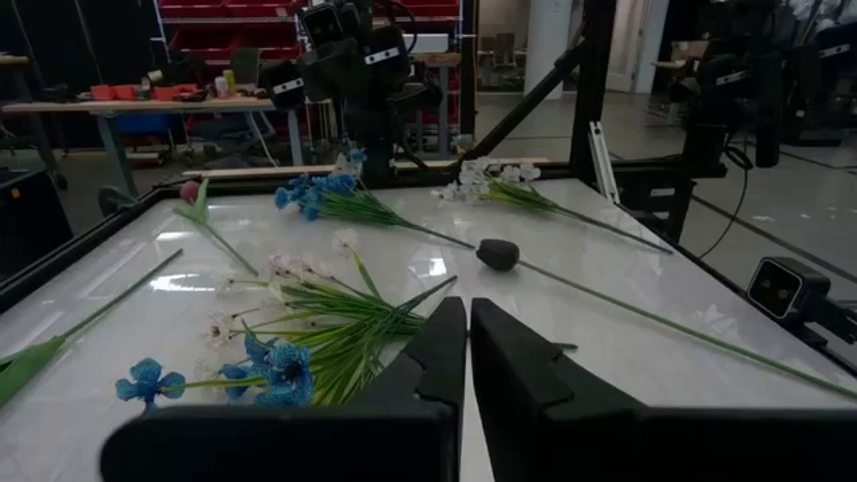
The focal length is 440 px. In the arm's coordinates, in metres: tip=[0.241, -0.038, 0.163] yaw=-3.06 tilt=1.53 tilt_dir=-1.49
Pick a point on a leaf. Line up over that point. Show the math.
Leaf: pixel (24, 363)
Spot straight below the gripper: below the picture
Error right in the picture ≈ -0.335 m
Error up in the picture ≈ 0.187 m
Picture right, in the arm's axes = (cos(yaw), sin(yaw)) = (cos(-3.06), sin(-3.06)) = (-0.997, -0.082)
Picture up, in the arm's axes = (-sin(yaw), cos(yaw)) = (0.082, -0.997)
Move = error right × picture right + error up × picture up = -0.335 × (-0.997, -0.082) + 0.187 × (0.082, -0.997) = (0.349, -0.159) m
Target = tip + move = (0.241, -0.038) + (0.349, -0.159) = (0.590, -0.197) m
Distance to move = √(0.349² + (-0.159)²) = 0.384 m
Lined up already (within 0.02 m)? 0.384 ≥ 0.02, so no
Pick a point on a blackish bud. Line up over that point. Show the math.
Blackish bud: pixel (498, 252)
Spot straight below the gripper: below the picture
Error right in the picture ≈ 0.062 m
Error up in the picture ≈ 0.338 m
Picture right, in the arm's axes = (cos(yaw), sin(yaw)) = (cos(-3.06), sin(-3.06)) = (-0.997, -0.082)
Picture up, in the arm's axes = (-sin(yaw), cos(yaw)) = (0.082, -0.997)
Move = error right × picture right + error up × picture up = 0.062 × (-0.997, -0.082) + 0.338 × (0.082, -0.997) = (-0.034, -0.342) m
Target = tip + move = (0.241, -0.038) + (-0.034, -0.342) = (0.207, -0.380) m
Distance to move = √((-0.034)² + (-0.342)²) = 0.344 m
Lined up already (within 0.02 m)? 0.344 ≥ 0.02, so no
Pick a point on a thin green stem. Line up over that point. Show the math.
Thin green stem: pixel (771, 363)
Spot straight below the gripper: below the picture
Error right in the picture ≈ 0.257 m
Error up in the picture ≈ 0.184 m
Picture right, in the arm's axes = (cos(yaw), sin(yaw)) = (cos(-3.06), sin(-3.06)) = (-0.997, -0.082)
Picture up, in the arm's axes = (-sin(yaw), cos(yaw)) = (0.082, -0.997)
Move = error right × picture right + error up × picture up = 0.257 × (-0.997, -0.082) + 0.184 × (0.082, -0.997) = (-0.241, -0.205) m
Target = tip + move = (0.241, -0.038) + (-0.241, -0.205) = (0.000, -0.243) m
Distance to move = √((-0.241)² + (-0.205)²) = 0.316 m
Lined up already (within 0.02 m)? 0.316 ≥ 0.02, so no
